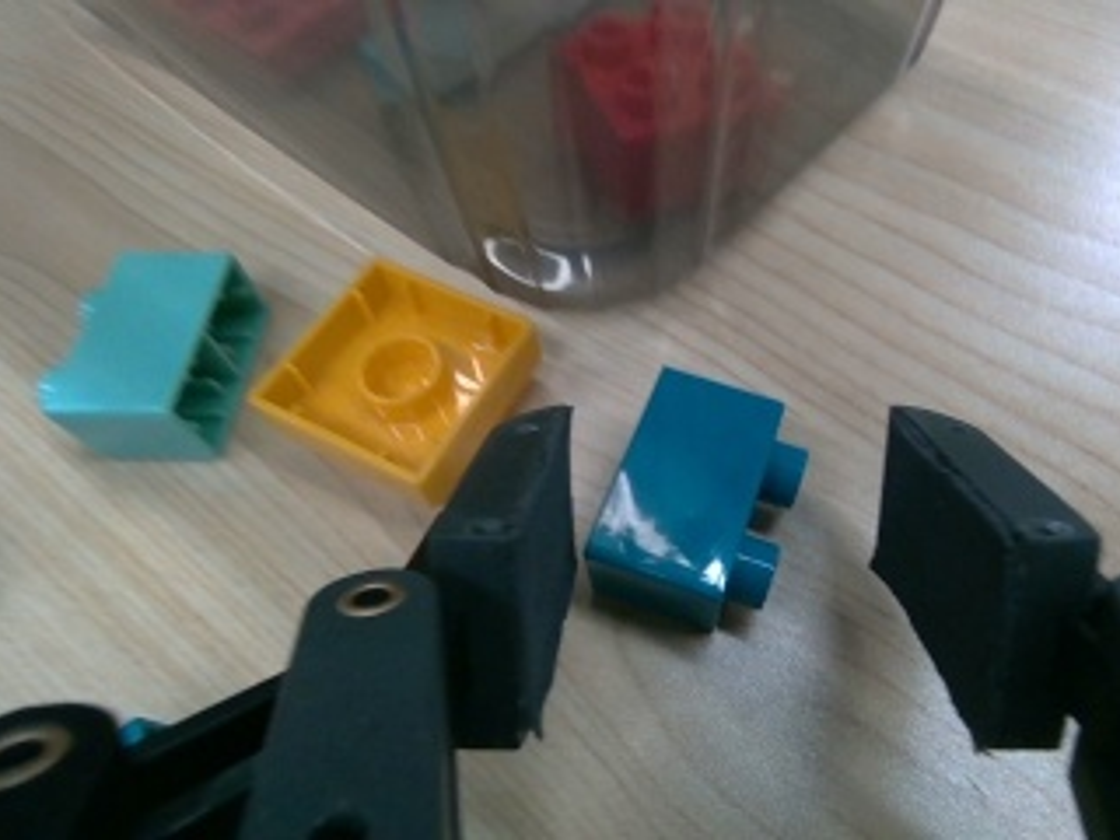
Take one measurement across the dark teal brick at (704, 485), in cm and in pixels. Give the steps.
Physical size: about 3.4 cm
Edge pixels: (661, 614), (737, 388)
Size in the image = sqrt((737 - 661)^2 + (614 - 388)^2) = 238 px
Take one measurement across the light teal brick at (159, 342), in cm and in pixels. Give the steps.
Physical size: about 3.5 cm
Edge pixels: (116, 457), (193, 254)
Size in the image = sqrt((193 - 116)^2 + (457 - 254)^2) = 217 px
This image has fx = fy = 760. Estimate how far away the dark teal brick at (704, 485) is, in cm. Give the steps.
Depth = focal length * physical size / size in the image = 760 * 3.4 / 238 = 10.9 cm
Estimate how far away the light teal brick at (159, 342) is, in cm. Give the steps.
Depth = focal length * physical size / size in the image = 760 * 3.5 / 217 = 12.3 cm
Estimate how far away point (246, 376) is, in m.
0.130
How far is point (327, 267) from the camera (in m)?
0.144
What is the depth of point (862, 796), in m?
0.098
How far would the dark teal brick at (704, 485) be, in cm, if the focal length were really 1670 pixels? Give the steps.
Depth = focal length * physical size / size in the image = 1670 * 3.4 / 238 = 23.9 cm
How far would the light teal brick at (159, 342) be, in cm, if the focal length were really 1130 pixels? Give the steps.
Depth = focal length * physical size / size in the image = 1130 * 3.5 / 217 = 18.2 cm
